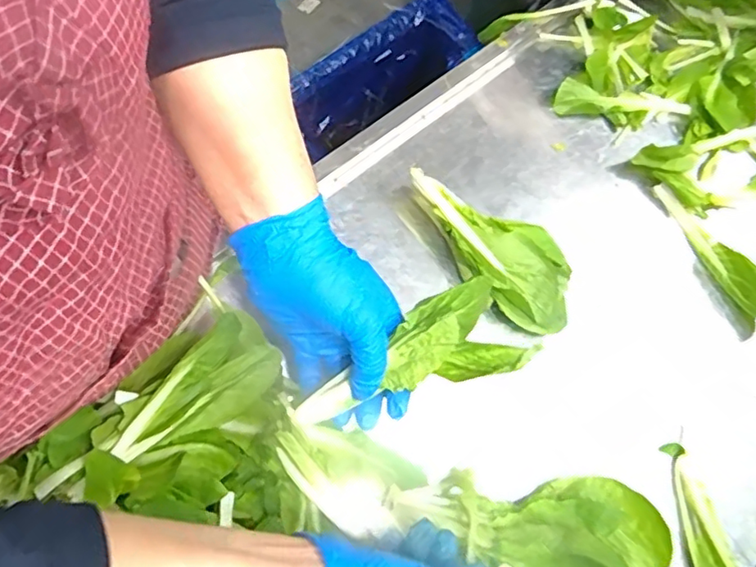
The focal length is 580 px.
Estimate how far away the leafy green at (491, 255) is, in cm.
54.0
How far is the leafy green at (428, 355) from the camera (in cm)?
39.1
